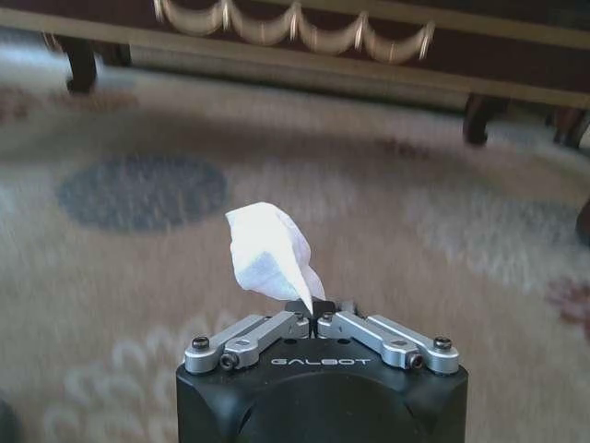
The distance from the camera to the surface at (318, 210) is 81 cm.
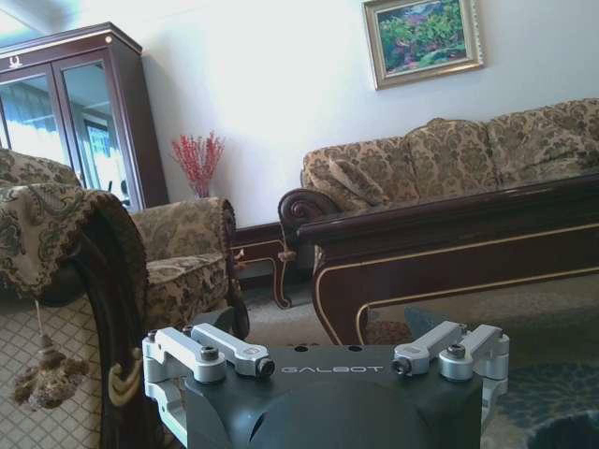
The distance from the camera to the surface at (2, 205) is 55 cm.
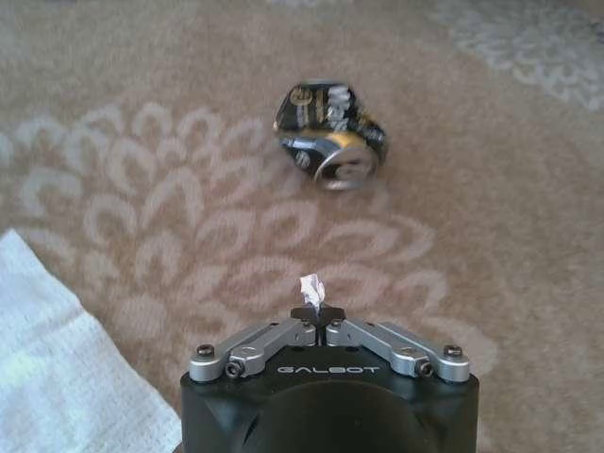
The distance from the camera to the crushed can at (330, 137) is 28 cm.
